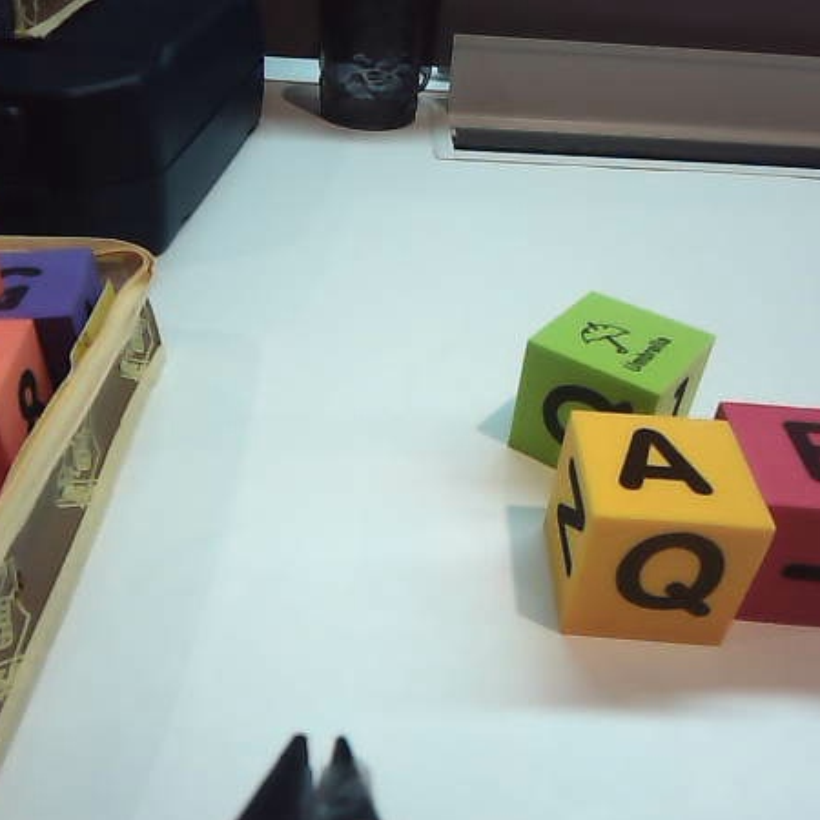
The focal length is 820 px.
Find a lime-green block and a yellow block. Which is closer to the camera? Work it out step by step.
Lime-green block: pixel (611, 354), depth ≈ 29.5 cm
Yellow block: pixel (660, 527), depth ≈ 22.9 cm
Compare the depths: 22.9 < 29.5
Closer to the camera: yellow block
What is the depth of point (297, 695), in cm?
23.6
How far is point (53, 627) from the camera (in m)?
0.248
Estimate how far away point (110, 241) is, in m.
0.340
